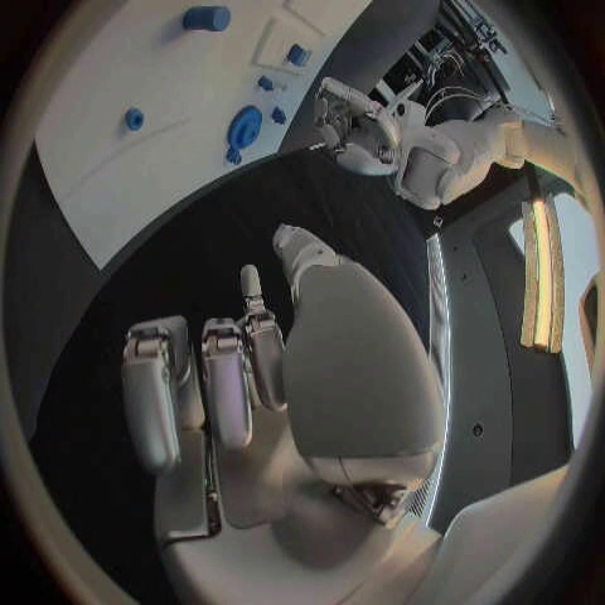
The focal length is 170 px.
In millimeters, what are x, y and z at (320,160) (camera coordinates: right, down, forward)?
(174, -853, 1097)

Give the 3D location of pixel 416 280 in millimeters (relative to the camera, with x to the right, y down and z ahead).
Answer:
(1217, -183, 1482)

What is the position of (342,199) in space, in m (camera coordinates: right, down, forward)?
(0.311, -0.576, 1.079)

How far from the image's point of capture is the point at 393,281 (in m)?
1.196

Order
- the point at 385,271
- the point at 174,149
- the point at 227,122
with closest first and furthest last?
the point at 174,149 < the point at 227,122 < the point at 385,271

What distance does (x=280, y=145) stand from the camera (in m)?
0.330

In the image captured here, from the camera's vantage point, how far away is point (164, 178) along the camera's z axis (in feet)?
0.479

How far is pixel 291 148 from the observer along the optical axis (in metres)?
0.387

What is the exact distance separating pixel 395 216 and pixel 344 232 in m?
1.087

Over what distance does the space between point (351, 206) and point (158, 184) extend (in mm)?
1215

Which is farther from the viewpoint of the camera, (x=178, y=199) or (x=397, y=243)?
(x=397, y=243)

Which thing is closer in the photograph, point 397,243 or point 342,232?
point 342,232

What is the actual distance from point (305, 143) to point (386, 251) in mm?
1079

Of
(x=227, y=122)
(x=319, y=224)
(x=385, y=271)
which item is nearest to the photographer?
(x=227, y=122)

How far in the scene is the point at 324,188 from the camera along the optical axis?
3.293ft

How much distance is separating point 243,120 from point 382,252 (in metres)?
1.278

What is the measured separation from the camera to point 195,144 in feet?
0.497

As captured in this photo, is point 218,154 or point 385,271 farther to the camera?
point 385,271

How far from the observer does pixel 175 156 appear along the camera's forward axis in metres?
0.139

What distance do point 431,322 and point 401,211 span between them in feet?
3.789

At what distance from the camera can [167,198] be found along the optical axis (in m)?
0.173

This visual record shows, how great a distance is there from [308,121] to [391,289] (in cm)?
108.9

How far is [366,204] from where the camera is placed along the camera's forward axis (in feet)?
4.188
